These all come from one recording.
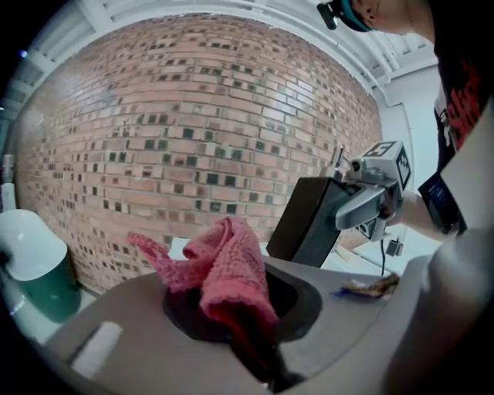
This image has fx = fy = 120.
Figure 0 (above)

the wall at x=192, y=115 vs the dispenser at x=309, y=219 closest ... The dispenser.
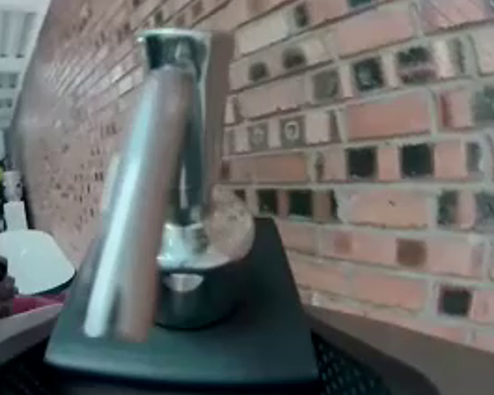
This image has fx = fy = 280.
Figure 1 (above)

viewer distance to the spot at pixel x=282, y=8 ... 43.3 centimeters.
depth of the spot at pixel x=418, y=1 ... 30.9 centimeters.
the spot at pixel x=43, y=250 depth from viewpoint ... 178.0 centimeters.
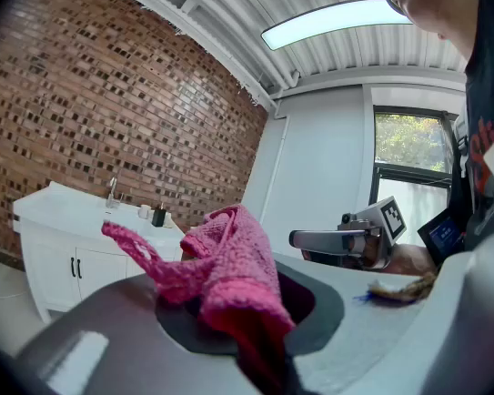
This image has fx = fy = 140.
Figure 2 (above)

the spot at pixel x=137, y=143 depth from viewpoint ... 90.6 centimeters.
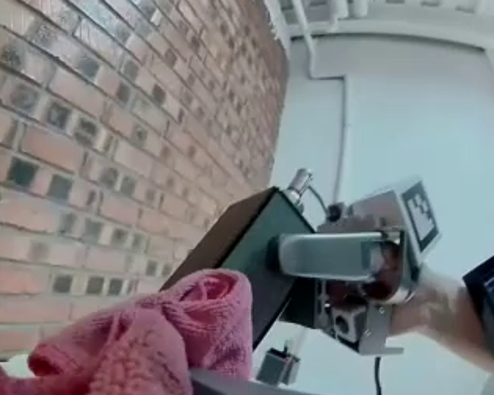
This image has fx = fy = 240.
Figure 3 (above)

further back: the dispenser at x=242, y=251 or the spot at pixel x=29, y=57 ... The spot at pixel x=29, y=57.
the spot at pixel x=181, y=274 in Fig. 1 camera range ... 7.8 centimeters.
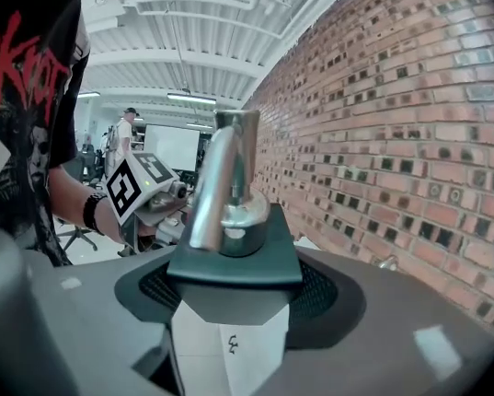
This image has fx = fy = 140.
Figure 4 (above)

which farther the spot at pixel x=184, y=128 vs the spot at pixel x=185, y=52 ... The spot at pixel x=184, y=128.
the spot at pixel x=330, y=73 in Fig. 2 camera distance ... 117.7 centimeters.
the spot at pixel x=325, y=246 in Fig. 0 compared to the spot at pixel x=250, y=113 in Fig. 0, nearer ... The spot at pixel x=325, y=246 in Fig. 0.
